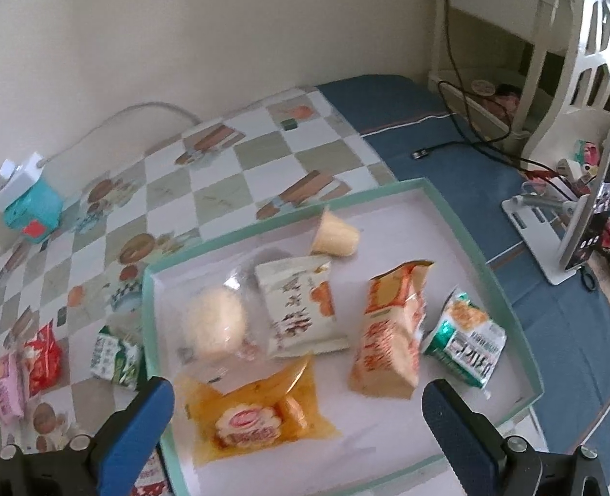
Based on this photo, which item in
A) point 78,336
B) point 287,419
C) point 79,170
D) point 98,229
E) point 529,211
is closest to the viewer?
point 287,419

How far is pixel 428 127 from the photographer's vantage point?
1.231 ft

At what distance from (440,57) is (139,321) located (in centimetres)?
62.3

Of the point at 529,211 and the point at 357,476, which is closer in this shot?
the point at 357,476

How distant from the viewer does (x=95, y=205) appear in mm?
372

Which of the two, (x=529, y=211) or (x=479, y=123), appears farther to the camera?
(x=479, y=123)

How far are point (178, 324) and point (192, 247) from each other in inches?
2.83

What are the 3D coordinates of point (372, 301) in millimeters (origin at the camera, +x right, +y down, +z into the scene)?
(50, 38, 213)

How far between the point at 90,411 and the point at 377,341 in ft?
0.925

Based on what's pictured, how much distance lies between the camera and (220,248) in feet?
0.889

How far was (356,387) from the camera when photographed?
19.6 centimetres

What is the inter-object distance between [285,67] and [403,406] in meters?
0.484

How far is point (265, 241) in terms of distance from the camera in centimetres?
28.3

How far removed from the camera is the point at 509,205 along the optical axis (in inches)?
11.28

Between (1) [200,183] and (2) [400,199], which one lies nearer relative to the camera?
(2) [400,199]

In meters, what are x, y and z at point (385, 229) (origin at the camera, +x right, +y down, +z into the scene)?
(0.078, -0.019, 0.283)

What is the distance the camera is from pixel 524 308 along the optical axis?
22.6 cm

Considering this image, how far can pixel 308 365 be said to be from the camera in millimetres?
192

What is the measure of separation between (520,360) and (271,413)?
20.2 centimetres

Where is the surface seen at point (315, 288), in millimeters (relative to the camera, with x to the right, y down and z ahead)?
(9, 32, 235)

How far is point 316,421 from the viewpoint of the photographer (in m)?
0.178

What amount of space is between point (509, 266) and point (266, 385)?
254 mm

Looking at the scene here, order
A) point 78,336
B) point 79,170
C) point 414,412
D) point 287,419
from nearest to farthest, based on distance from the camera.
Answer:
point 287,419 < point 414,412 < point 78,336 < point 79,170
